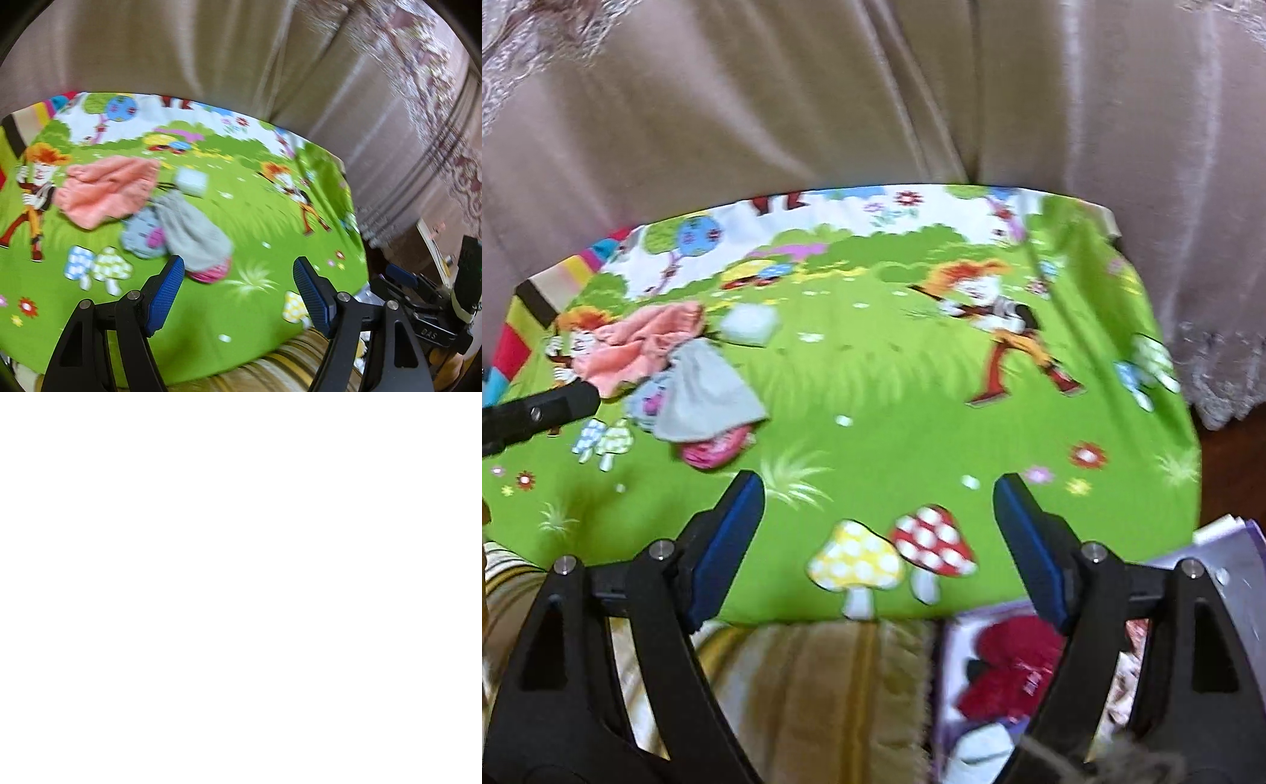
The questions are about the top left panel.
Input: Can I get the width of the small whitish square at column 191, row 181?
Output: Just about 6.1 centimetres.
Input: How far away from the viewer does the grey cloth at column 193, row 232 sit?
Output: Roughly 24.7 centimetres from the viewpoint.
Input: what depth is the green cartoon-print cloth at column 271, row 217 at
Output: The camera is 38.0 centimetres from the green cartoon-print cloth at column 271, row 217.
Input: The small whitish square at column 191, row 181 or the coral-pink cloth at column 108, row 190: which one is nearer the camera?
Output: The coral-pink cloth is nearer the lens.
